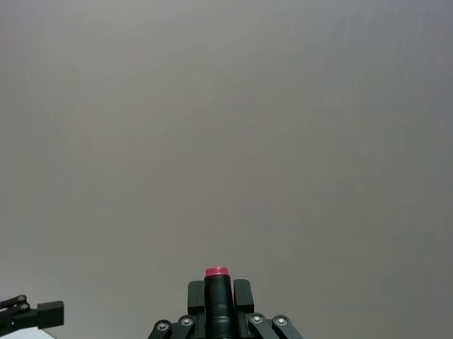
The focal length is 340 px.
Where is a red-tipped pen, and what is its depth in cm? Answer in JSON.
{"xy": [214, 309], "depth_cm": 14.3}
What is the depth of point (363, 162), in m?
0.292
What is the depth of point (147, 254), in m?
0.432
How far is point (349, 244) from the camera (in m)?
0.301
